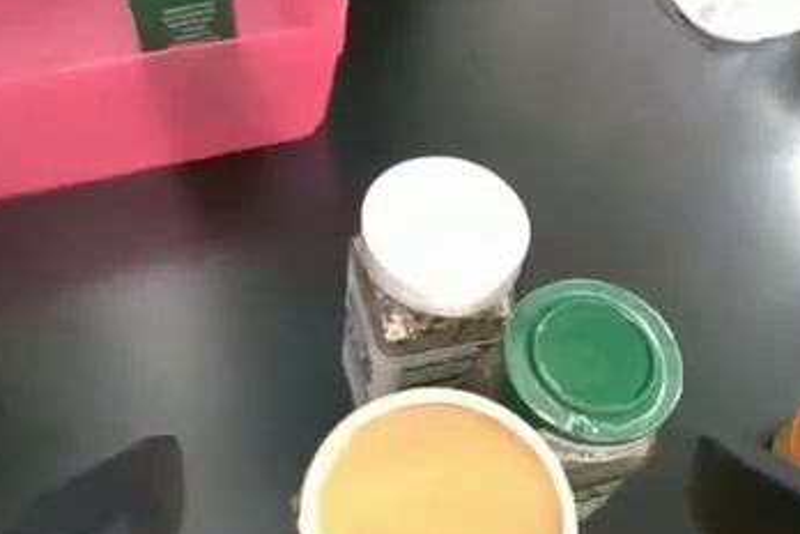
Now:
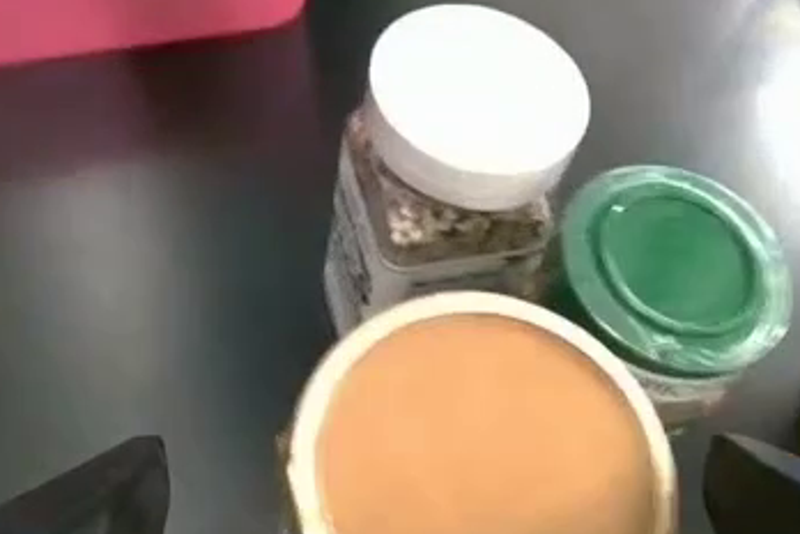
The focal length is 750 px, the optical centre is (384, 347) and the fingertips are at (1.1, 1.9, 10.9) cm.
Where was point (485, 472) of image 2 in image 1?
[438, 519]
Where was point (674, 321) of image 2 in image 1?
[586, 403]
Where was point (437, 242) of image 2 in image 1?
[419, 338]
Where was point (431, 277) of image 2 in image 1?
[418, 363]
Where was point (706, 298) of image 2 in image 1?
[613, 384]
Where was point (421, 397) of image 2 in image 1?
[393, 466]
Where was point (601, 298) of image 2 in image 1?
[531, 387]
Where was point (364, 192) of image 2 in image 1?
[364, 299]
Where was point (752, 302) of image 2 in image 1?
[651, 385]
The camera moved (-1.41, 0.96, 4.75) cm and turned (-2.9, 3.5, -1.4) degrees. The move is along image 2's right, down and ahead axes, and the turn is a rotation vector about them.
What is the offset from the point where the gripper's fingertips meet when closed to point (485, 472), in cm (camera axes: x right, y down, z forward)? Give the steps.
Match in image 1: (438, 519)
Lens distortion: small
With the camera's turn undone = (438, 519) rotated by (2.9, -3.5, 1.4) degrees = (388, 480)
Disparity in x = 388 - 485 = -97 px
Pixels from centre = 388 - 384 = 4 px
Depth = (focal length · move right - pixels from centre · move ahead) / disparity = (750 · (-1.41) - 4 · 4.75) / (-97) = (-1057.5 - 19) / (-97) = -1076.5 / (-97) = 11.1 cm
Right of the camera = (x - centre x) · depth / focal length = (485 - 384) · 11.1 / 750 = 1.5 cm
Down from the camera = (y - centre y) · depth / focal length = (472 - 347) · 11.1 / 750 = 1.9 cm
Offset = (right, down, depth) - fingertips = (1.5, 1.9, 11.1) - (1.1, 1.9, 10.9) = (0.4, 0.0, 0.2) cm
Between the fingers? yes
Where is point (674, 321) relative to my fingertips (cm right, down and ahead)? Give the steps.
Match in image 1: (586, 403)
Lens distortion: small
With the camera's turn undone = (586, 403) rotated by (2.9, -3.5, 1.4) degrees = (536, 369)
Disparity in x = 536 - 674 = -138 px
Pixels from centre = 536 - 384 = 152 px
Depth = (focal length · move right - pixels from centre · move ahead) / disparity = (750 · (-1.41) - 152 · 4.75) / (-138) = (-1057.5 - 722) / (-138) = -1779.5 / (-138) = 12.9 cm
Right of the camera = (x - centre x) · depth / focal length = (674 - 384) · 12.9 / 750 = 5.0 cm
Down from the camera = (y - centre y) · depth / focal length = (321 - 347) · 12.9 / 750 = -0.4 cm
Offset = (right, down, depth) - fingertips = (5.0, -0.4, 12.9) - (1.1, 1.9, 10.9) = (3.9, -2.3, 2.0) cm
Between the fingers? no
